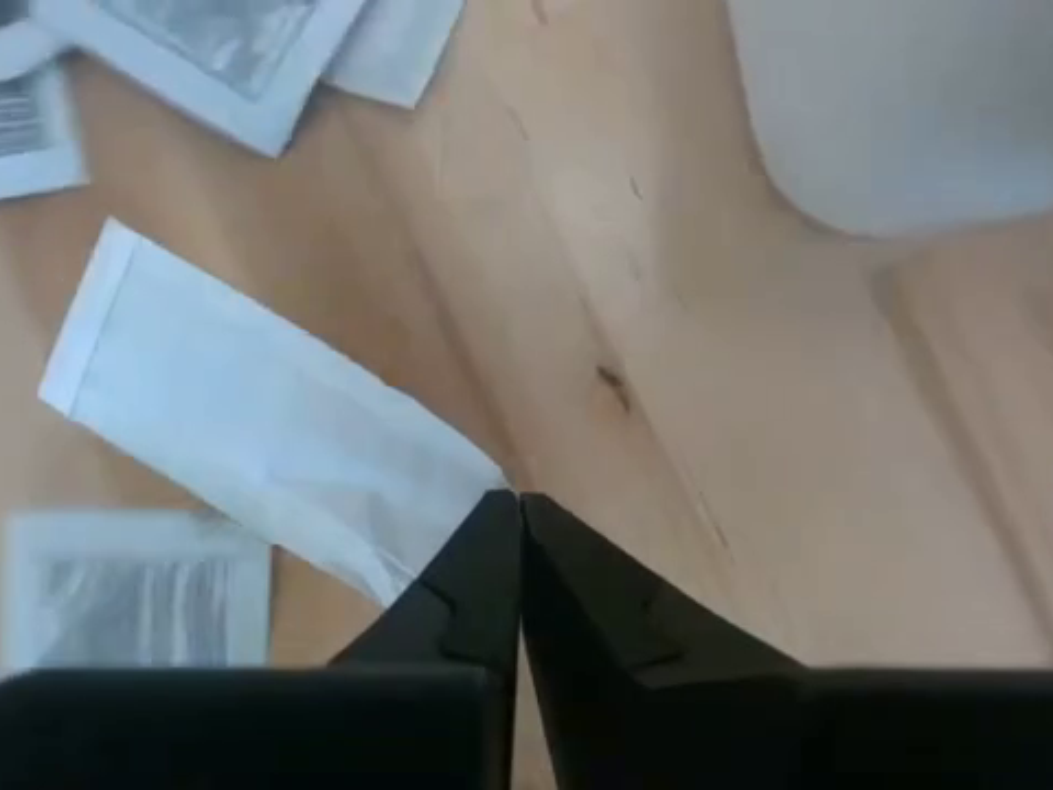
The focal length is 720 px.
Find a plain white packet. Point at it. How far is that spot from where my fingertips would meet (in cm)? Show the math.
Where the fingertips would meet: pixel (537, 516), depth ≈ 10.9 cm
Plain white packet: pixel (218, 393), depth ≈ 14.7 cm
Ahead = object depth - fingertip depth = 14.7 - 10.9 = 3.8 cm
Right of the fingertips ≈ -6.1 cm
Down from the fingertips ≈ -1.8 cm
Distance = √(ahead² + right² + down²) = √(3.8² + (-6.1)² + (-1.8)²) = 7.4 cm
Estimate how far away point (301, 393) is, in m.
0.145
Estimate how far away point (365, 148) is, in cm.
14.4
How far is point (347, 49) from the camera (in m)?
0.144
